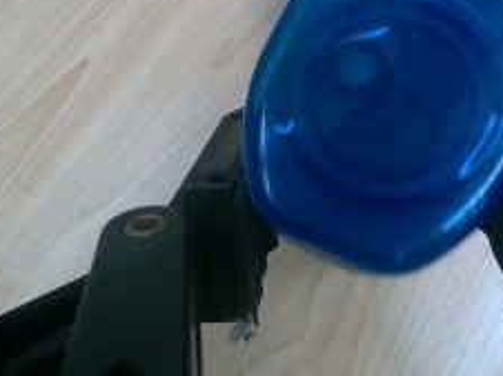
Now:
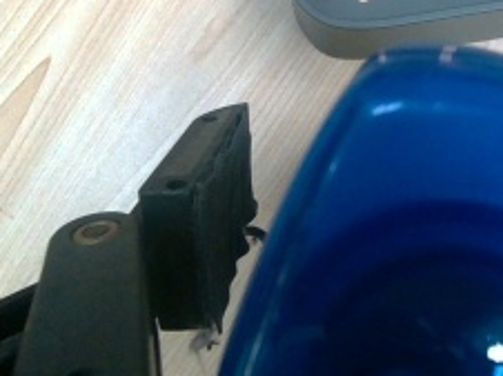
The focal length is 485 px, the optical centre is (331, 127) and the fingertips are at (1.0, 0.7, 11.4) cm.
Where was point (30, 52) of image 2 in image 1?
[71, 54]
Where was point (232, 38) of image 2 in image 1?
[248, 53]
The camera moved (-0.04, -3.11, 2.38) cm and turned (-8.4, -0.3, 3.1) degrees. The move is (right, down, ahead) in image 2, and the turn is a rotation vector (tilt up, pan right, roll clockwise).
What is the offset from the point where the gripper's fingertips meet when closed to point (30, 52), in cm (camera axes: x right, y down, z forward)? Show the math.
Same point in image 1: (71, 54)
Lens distortion: small
Corrected for the turn = (71, 54) rotated by (8.4, 0.3, -3.1) degrees = (61, -6)
Parallax in y = -6 - 52 = -58 px
Pixels from centre = -6 - 127 = -133 px
Depth = (focal length * move down - pixels from centre * move ahead) / parallax = (485 * (-3.11) - (-133) * 2.38) / (-58) = (-1508.35 - (-316.54)) / (-58) = -1191.81 / (-58) = 20.5 cm
Right of the camera ≈ -12.9 cm
Down from the camera ≈ -3.2 cm
From the fingertips = (right, down, depth) - fingertips = (-12.9, -3.2, 20.5) - (1.0, 0.7, 11.4) = (-13.9, -3.9, 9.1) cm
Would closing now pinch that exact spot? no
